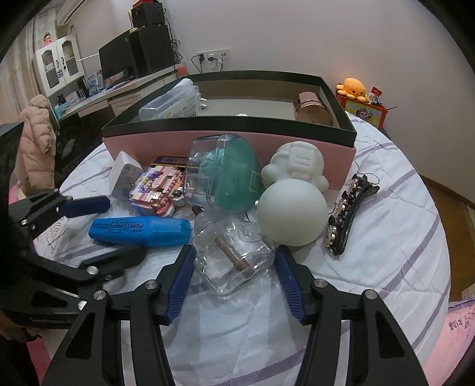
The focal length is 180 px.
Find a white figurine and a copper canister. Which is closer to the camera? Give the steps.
White figurine: pixel (292, 216), depth ≈ 10.3 cm
Copper canister: pixel (309, 107), depth ≈ 17.3 cm
Depths: 10.3 < 17.3
Answer: white figurine
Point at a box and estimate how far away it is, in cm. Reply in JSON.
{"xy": [373, 114], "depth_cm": 75.9}
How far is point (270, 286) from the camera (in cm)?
10.5
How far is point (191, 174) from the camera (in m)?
0.11
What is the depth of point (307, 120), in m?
0.18
